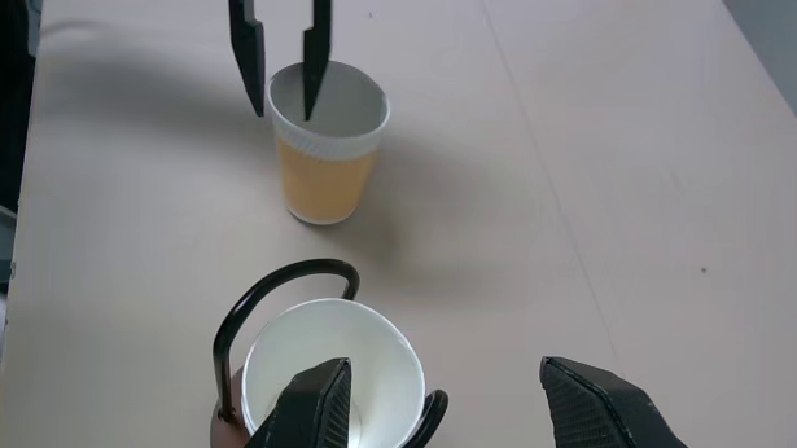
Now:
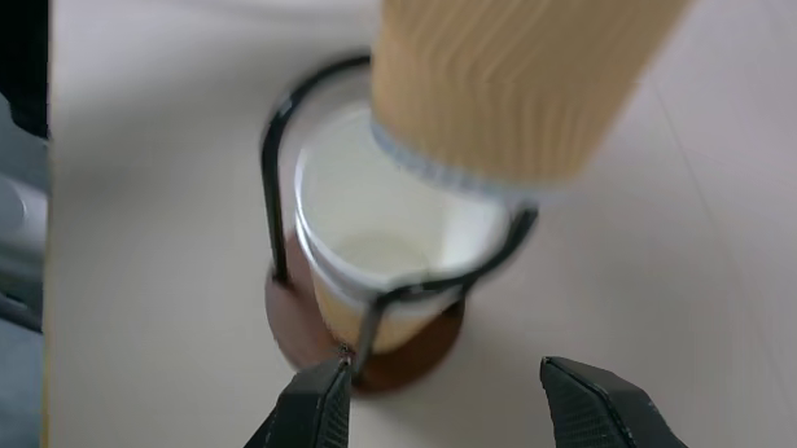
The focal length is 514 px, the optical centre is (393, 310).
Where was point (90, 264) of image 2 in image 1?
[45, 392]
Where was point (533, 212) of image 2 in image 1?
[440, 402]
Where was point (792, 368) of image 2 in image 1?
out of view
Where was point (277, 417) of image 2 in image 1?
on the gripper
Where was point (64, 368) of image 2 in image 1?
out of view
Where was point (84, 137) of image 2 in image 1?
[49, 267]
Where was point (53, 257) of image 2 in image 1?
[9, 385]
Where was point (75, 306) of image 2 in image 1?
[27, 434]
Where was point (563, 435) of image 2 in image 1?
on the gripper
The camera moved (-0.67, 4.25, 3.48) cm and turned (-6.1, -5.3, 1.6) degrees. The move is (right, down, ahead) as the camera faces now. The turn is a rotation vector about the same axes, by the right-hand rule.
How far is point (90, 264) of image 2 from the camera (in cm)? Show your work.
In image 1: (45, 392)
Lens distortion: small
Corrected for the turn = (45, 392) rotated by (6.1, 5.3, -1.6) degrees = (115, 342)
Shift in y = 342 - 264 = 78 px
Pixels from centre = 342 - 310 = 32 px
Depth = (focal length × move down - pixels from centre × move ahead) / shift = (514 × 4.25 - 32 × 3.48) / 78 = (2184.5 - 111.36) / 78 = 2073.14 / 78 = 26.6 cm
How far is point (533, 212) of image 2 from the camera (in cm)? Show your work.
In image 1: (440, 402)
Lens distortion: small
Corrected for the turn = (440, 402) rotated by (6.1, 5.3, -1.6) degrees = (489, 345)
Shift in y = 345 - 212 = 133 px
Pixels from centre = 345 - 310 = 35 px
Depth = (focal length × move down - pixels from centre × move ahead) / shift = (514 × 4.25 - 35 × 3.48) / 133 = (2184.5 - 121.8) / 133 = 2062.7 / 133 = 15.5 cm
